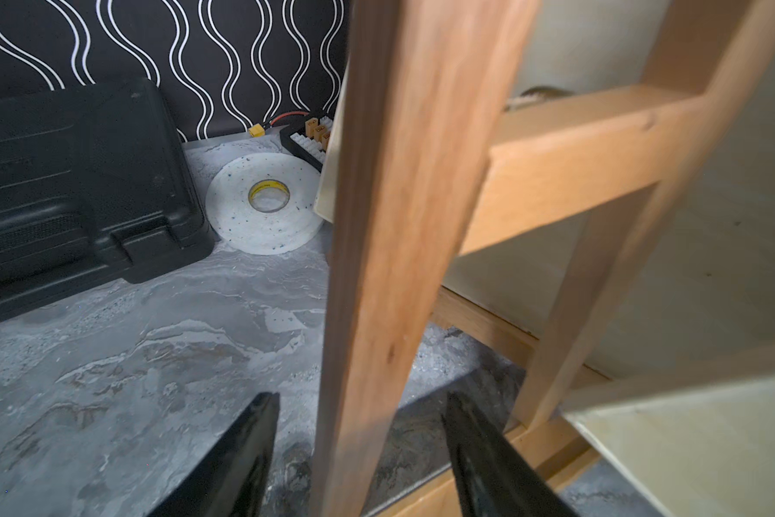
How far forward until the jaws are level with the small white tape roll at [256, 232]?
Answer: ~19.1 cm
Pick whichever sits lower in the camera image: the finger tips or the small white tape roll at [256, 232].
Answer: the finger tips
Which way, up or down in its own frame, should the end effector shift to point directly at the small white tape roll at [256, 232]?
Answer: down
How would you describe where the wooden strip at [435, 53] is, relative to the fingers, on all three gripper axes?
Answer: 0.9 cm right, 9.2 cm up and 1.8 cm back
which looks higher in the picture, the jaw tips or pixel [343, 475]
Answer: the jaw tips
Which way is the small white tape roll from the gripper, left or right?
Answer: left
